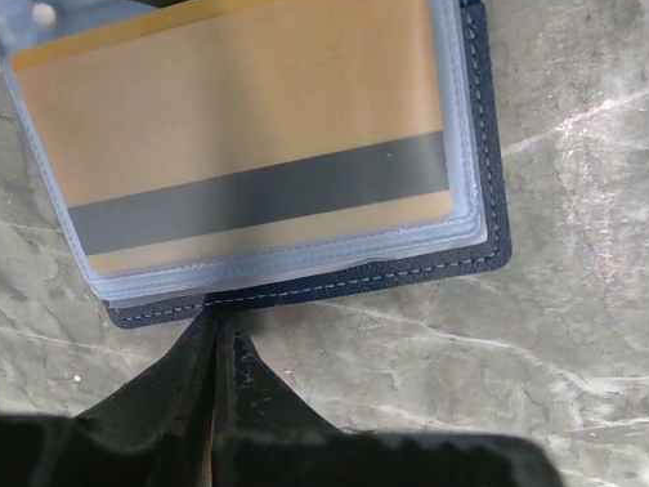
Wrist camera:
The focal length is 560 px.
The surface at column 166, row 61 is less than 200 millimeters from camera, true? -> Yep.
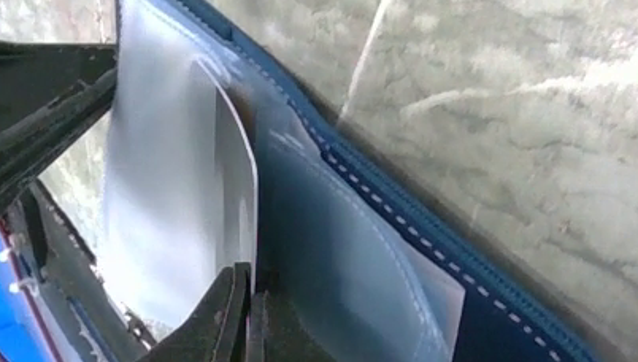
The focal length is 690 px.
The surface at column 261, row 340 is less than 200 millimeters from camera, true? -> Yep.
